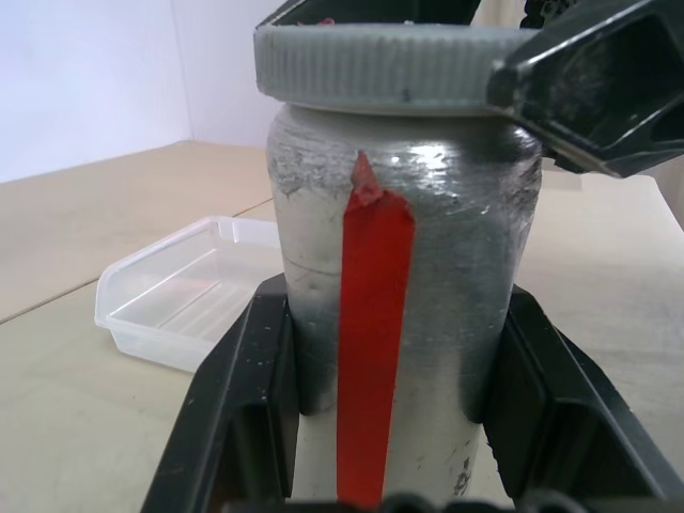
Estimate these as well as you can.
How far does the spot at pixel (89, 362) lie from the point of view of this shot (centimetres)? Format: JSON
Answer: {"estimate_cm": 21.8}
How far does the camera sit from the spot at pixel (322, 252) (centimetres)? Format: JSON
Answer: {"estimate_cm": 6.3}
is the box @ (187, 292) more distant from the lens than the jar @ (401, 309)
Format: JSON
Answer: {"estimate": true}
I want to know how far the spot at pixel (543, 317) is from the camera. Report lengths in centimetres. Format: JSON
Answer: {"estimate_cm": 7.3}
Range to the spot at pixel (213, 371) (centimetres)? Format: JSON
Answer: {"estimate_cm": 6.5}
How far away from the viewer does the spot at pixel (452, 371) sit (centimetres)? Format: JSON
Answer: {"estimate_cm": 6.8}
